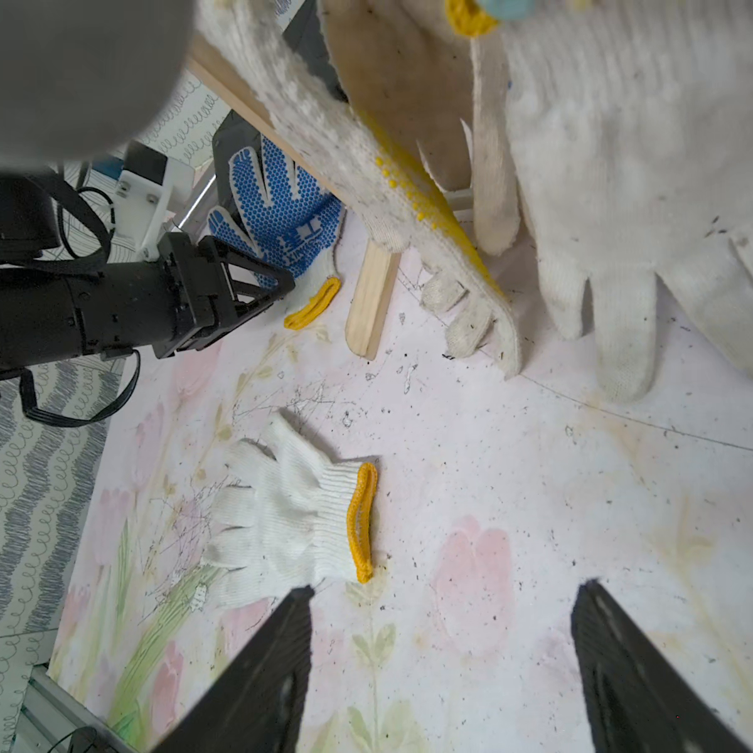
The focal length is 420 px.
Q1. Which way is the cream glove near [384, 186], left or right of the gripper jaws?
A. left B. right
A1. A. left

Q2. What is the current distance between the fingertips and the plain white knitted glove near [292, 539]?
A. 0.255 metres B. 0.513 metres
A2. A. 0.255 metres

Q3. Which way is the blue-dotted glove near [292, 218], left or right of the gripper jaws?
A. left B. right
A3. A. left

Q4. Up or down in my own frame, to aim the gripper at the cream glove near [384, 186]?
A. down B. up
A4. B. up

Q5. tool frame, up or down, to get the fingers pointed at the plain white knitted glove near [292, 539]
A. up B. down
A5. B. down

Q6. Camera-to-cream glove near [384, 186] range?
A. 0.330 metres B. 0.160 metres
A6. B. 0.160 metres

